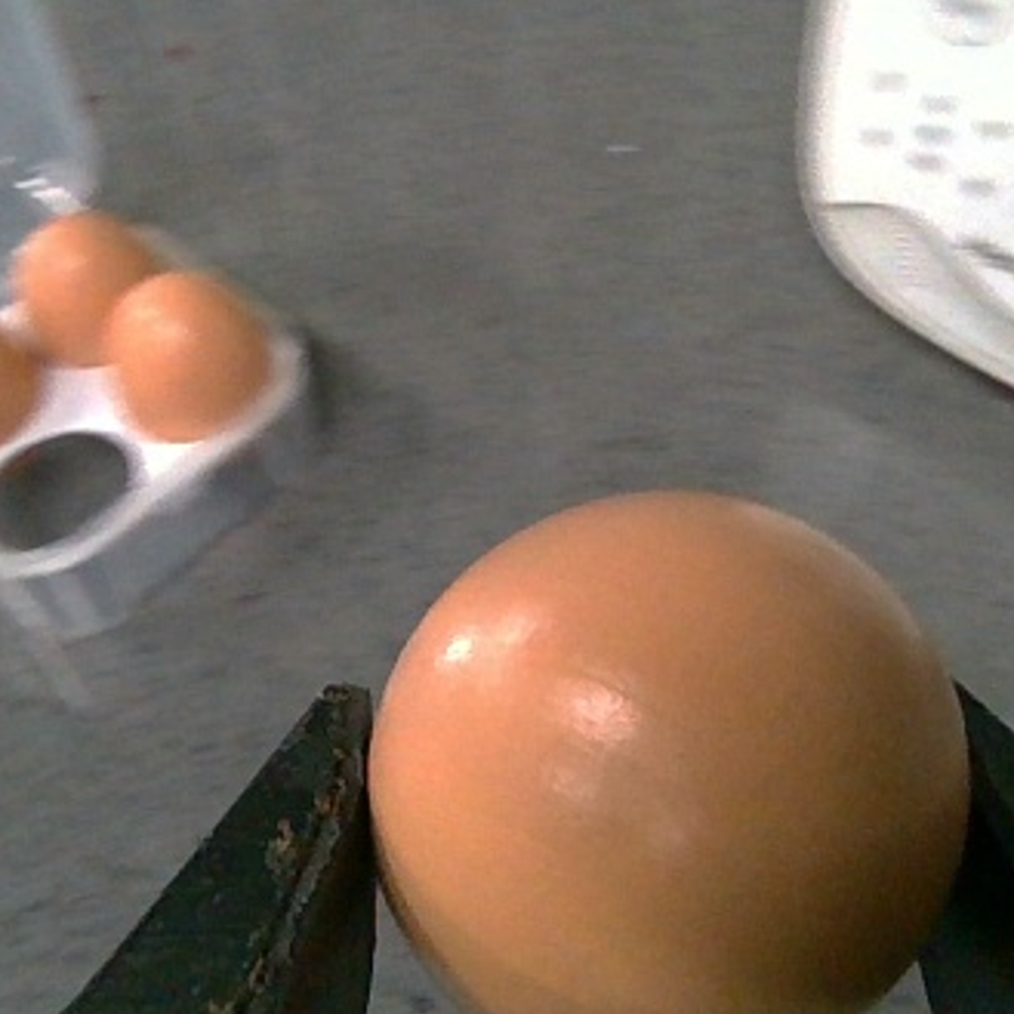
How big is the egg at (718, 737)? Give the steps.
Physical span ~ 4.0 cm
Endpoints: (459, 998), (879, 577)
Span in pixels = sqrt((879 - 459)**2 + (998 - 577)**2) = 595 px
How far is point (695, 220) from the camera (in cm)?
41.7
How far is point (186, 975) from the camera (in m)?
0.067
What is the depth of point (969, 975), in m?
0.082
